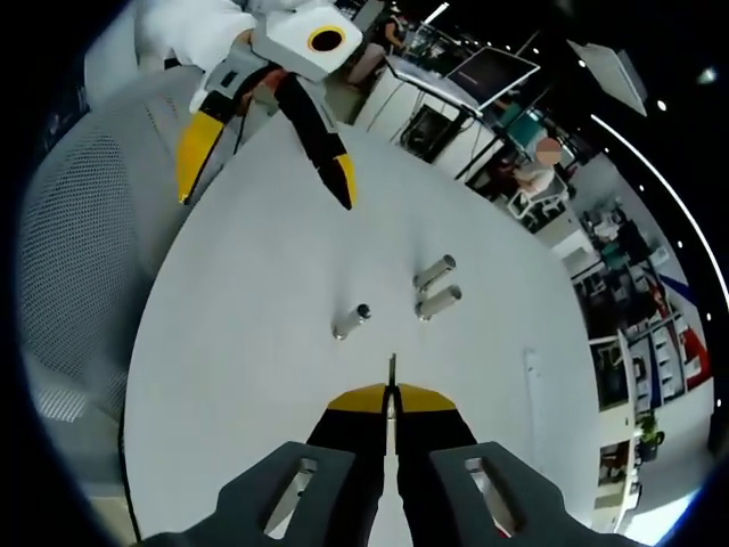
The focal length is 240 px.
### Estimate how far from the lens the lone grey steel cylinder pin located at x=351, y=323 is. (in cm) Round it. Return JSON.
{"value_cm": 21}

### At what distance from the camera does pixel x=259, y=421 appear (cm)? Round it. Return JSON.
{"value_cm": 17}

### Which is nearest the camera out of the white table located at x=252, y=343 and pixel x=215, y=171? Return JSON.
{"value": "white table located at x=252, y=343"}

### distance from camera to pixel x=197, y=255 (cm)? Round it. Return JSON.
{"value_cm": 20}

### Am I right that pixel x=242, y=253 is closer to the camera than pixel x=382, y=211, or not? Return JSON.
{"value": true}

